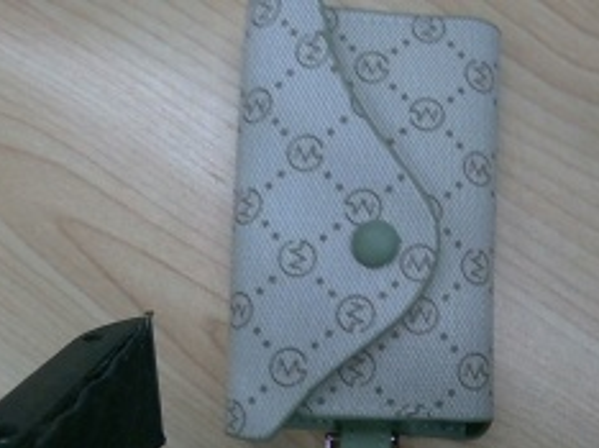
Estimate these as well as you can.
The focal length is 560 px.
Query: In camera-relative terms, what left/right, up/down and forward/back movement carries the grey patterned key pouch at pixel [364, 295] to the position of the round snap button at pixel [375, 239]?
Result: 0.2 centimeters right, then 1.2 centimeters up, then 0.0 centimeters forward
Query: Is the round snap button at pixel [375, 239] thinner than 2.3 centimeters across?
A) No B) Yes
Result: B) Yes
